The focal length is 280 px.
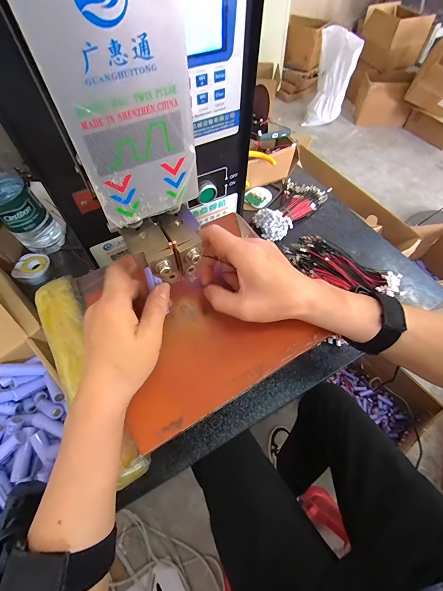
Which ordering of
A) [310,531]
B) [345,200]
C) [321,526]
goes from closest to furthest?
[310,531], [321,526], [345,200]

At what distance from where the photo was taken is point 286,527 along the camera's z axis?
0.400 metres

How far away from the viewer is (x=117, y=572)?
83.2 cm

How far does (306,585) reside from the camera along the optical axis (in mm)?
362

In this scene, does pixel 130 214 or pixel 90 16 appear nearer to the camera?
pixel 90 16

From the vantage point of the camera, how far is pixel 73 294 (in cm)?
29.5

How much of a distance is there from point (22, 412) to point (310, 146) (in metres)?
2.574

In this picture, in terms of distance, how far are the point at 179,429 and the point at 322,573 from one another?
1.105 ft

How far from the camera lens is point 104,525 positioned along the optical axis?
18.7 cm

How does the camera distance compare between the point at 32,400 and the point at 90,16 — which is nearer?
the point at 90,16

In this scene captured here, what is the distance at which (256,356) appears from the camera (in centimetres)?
26.7

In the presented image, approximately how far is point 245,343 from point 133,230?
0.144 meters

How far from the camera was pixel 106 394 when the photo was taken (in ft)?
0.658

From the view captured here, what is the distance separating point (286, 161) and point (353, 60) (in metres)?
2.318

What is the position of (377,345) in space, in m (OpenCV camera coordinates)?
(0.152, 0.048, 0.270)

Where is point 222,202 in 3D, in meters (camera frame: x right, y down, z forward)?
(0.002, -0.136, 0.409)

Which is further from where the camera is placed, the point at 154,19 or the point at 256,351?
the point at 256,351

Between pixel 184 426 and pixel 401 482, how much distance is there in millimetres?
441

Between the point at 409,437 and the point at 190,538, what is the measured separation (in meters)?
0.748

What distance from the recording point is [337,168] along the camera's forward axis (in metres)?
2.178

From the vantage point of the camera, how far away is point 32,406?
33.0 cm

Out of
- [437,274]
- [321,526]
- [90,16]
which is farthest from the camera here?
[437,274]

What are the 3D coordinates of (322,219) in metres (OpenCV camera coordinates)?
(0.198, -0.148, 0.545)
